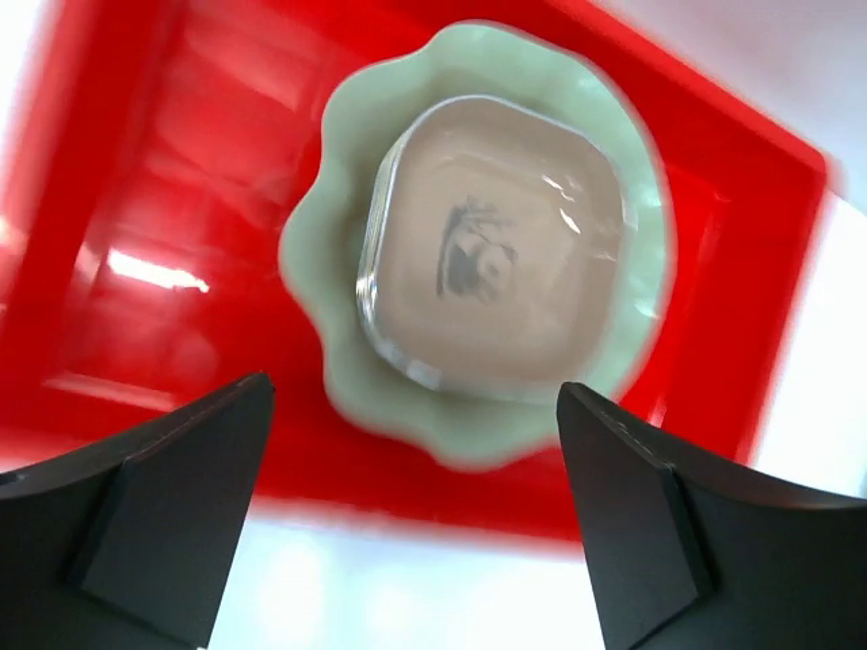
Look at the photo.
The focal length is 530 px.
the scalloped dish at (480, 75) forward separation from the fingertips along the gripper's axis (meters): 0.19
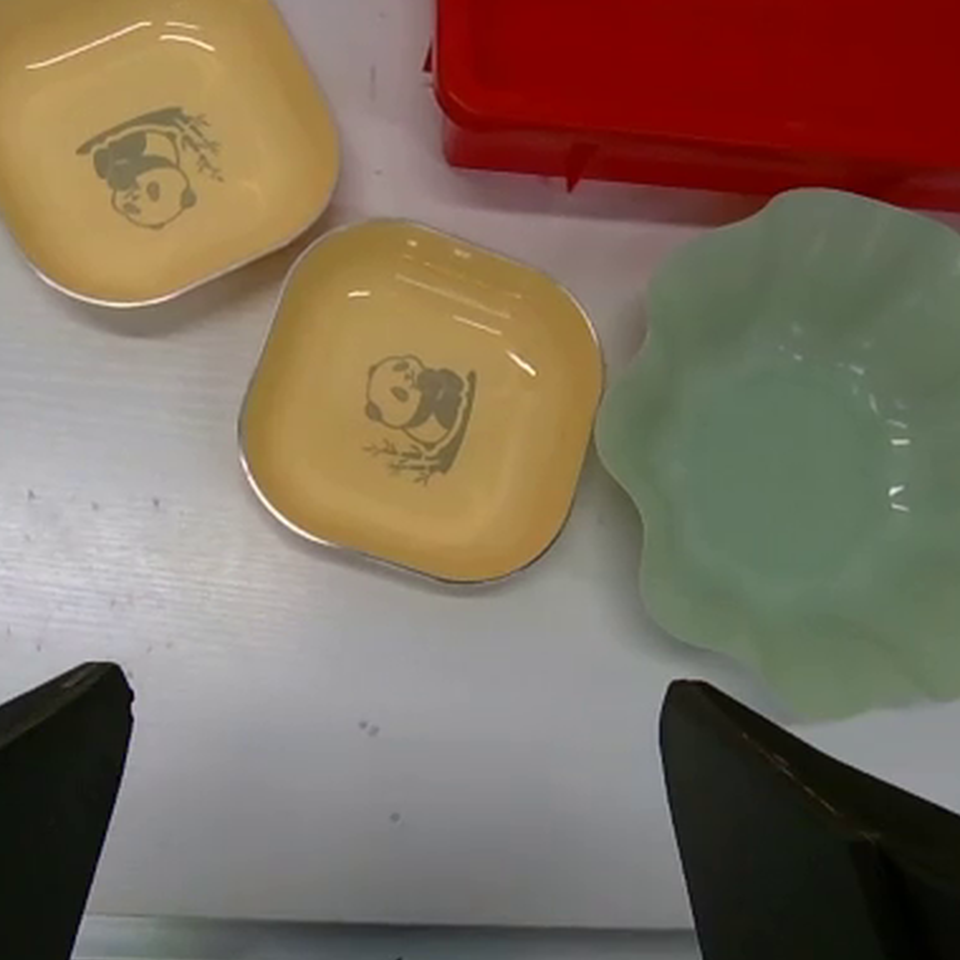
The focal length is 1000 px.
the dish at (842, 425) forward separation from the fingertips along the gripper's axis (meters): 0.28
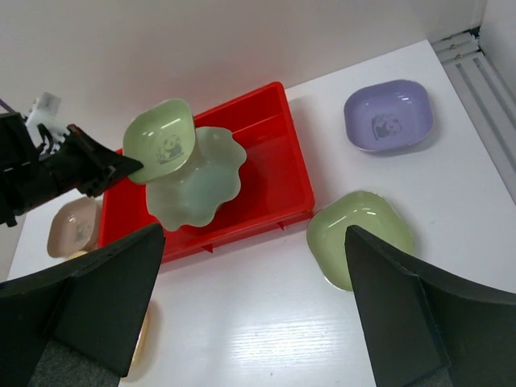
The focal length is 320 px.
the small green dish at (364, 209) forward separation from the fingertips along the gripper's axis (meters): 0.23
